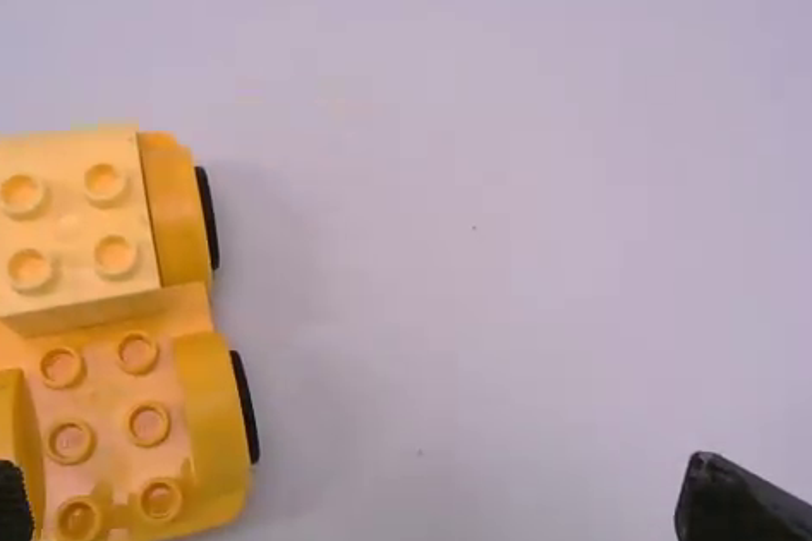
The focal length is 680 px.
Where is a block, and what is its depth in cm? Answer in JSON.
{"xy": [64, 196], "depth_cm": 13.7}
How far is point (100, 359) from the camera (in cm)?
14.4
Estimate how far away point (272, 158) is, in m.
0.194
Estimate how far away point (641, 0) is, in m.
0.245
